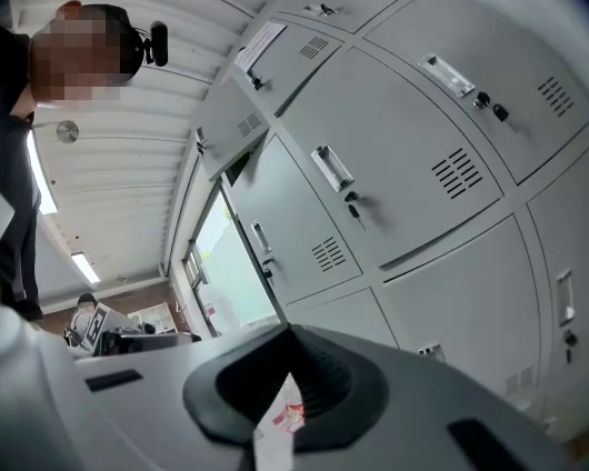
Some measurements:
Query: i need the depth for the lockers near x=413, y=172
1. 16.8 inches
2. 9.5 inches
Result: 2
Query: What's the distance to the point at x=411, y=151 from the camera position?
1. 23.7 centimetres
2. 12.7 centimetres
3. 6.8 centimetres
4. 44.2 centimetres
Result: 1
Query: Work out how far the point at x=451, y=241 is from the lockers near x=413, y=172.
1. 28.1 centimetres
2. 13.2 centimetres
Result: 2
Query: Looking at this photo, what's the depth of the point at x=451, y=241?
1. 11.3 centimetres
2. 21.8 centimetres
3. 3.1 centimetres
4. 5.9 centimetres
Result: 2
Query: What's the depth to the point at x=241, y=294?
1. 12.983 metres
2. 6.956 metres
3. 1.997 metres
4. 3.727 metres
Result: 3
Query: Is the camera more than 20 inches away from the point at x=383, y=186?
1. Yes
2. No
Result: 2
